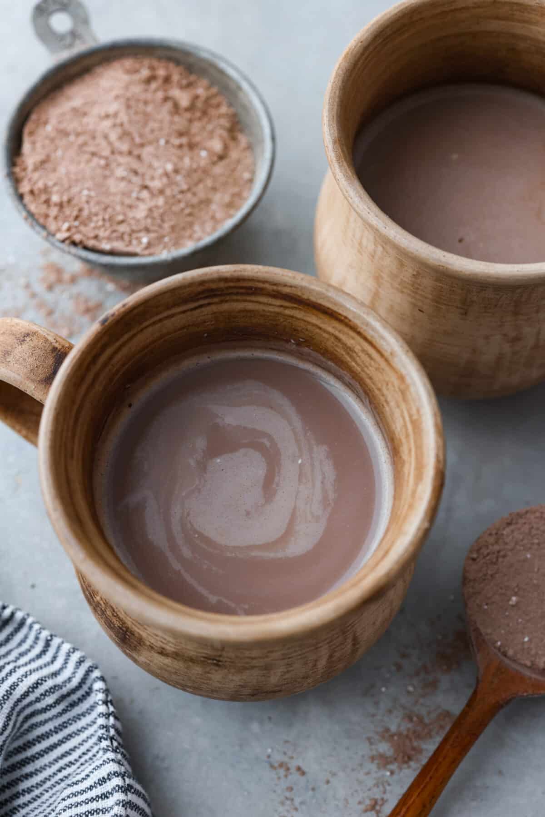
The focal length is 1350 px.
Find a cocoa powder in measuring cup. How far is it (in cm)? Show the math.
Location: (135, 159)
Opposite edges: (16, 164), (252, 154)
Size in pixels = √((252 - 16)² + (164 - 154)²) = 236 px
True size ≈ 6.9 cm
Depth = focal length · true size / size in pixels = 1350 · 6.9 / 236 = 39.5 cm
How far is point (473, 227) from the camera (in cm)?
34.4
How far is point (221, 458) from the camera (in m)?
0.328
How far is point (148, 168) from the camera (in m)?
0.389
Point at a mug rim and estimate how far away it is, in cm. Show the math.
Location: (300, 614)
Opposite edges: (91, 581), (431, 386)
Size in pixels = √((431 - 91)² + (581 - 386)²) = 392 px
True size ≈ 8.1 cm
Depth = focal length · true size / size in pixels = 1350 · 8.1 / 392 = 27.9 cm
